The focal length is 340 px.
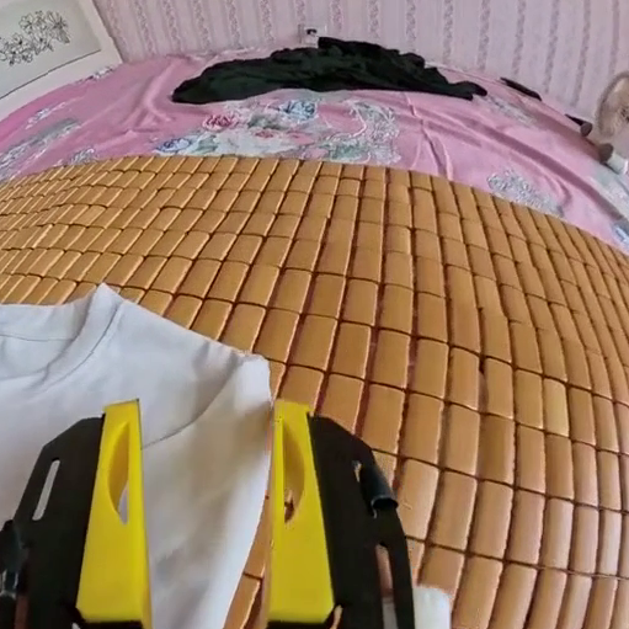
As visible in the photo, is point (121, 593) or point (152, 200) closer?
point (121, 593)

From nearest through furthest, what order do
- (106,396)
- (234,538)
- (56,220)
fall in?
1. (234,538)
2. (106,396)
3. (56,220)

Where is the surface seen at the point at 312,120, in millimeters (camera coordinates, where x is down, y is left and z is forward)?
(-303, -13, 520)

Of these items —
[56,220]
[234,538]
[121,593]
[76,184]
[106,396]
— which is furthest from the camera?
[76,184]

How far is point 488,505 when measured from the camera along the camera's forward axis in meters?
0.166

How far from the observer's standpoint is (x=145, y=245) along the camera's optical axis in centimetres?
29.2

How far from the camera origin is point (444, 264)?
289 millimetres

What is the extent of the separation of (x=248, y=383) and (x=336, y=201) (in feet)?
0.724

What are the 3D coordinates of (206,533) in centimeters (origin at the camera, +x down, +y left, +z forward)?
(10.8, 5.0, 14.3)

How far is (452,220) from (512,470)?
0.233 meters

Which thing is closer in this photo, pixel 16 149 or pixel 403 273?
pixel 403 273

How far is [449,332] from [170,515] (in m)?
0.211

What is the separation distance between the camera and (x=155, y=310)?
0.238 metres

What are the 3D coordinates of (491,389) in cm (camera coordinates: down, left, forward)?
(4.1, -11.7, 21.4)

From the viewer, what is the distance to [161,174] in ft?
1.287

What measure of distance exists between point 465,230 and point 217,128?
386 mm

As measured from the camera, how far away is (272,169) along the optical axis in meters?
0.393

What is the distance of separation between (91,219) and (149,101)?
49.4cm

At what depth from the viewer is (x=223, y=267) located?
27.1 centimetres

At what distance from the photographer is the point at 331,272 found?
0.887 ft

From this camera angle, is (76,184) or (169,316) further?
(76,184)

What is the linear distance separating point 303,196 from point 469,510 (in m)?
0.299

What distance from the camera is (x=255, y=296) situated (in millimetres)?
250
